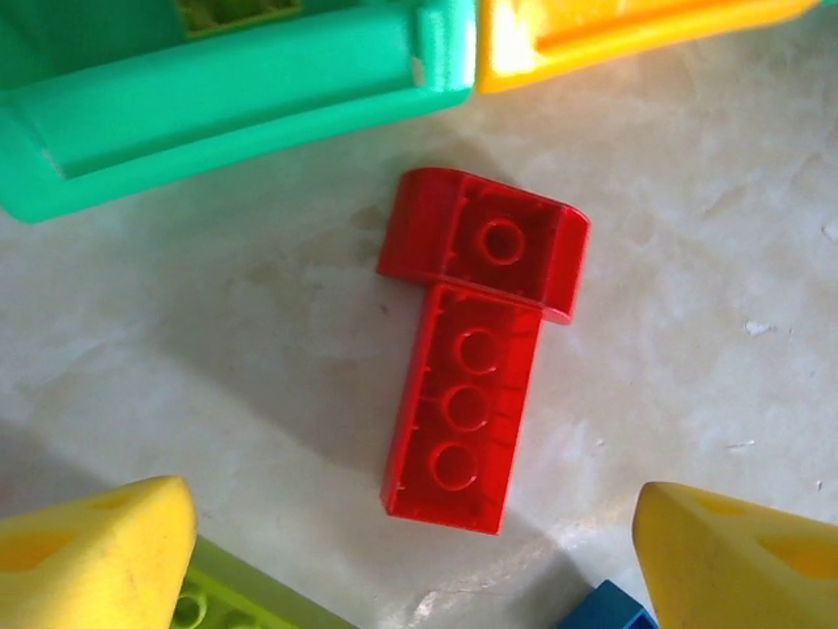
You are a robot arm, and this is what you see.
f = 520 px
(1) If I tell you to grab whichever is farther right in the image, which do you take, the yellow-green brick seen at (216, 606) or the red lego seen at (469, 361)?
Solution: the red lego
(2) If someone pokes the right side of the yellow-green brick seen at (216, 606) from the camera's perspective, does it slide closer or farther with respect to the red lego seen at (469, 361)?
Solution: farther
